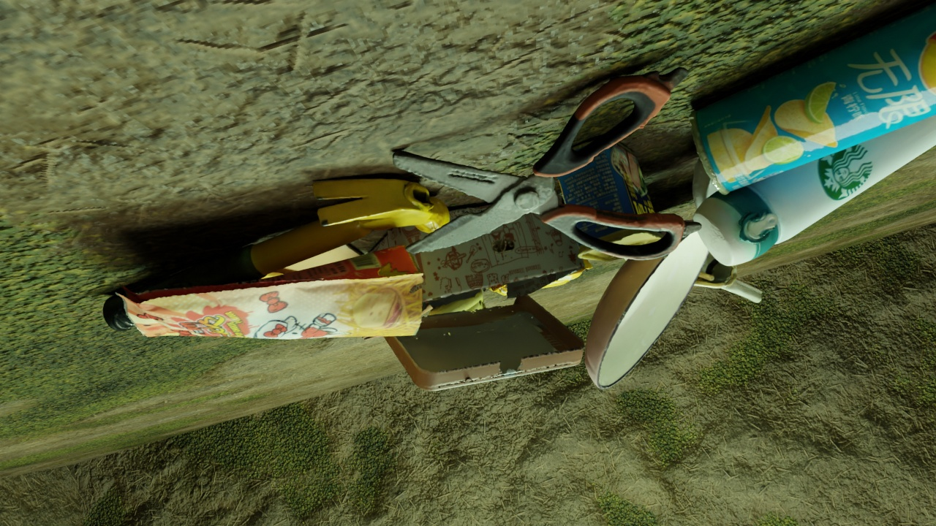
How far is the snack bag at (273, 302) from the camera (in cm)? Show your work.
Edge pixels: (122, 302), (423, 290)
True size ≈ 22.9 cm
Size in the image = √((423 − 122)² + (302 − 290)²) = 301 px
Focal length ≈ 670 px
Depth = focal length × true size / size in the image = 670 × 22.9 / 301 = 51.0 cm
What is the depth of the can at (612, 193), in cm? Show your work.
Edge pixels: (583, 167), (616, 260)
True size ≈ 8.1 cm
Size in the image = √((616 − 583)² + (260 − 167)²) = 99 px
Depth = focal length × true size / size in the image = 670 × 8.1 / 99 = 54.8 cm
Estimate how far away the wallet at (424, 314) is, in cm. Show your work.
Edge pixels: (364, 340), (430, 304)
True size ≈ 11.5 cm
Size in the image = √((430 − 364)² + (340 − 304)²) = 75 px
Depth = focal length × true size / size in the image = 670 × 11.5 / 75 = 102.7 cm
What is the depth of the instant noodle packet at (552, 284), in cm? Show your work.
Edge pixels: (495, 293), (592, 265)
True size ≈ 14.4 cm
Size in the image = √((592 − 495)² + (293 − 265)²) = 101 px
Depth = focal length × true size / size in the image = 670 × 14.4 / 101 = 95.5 cm
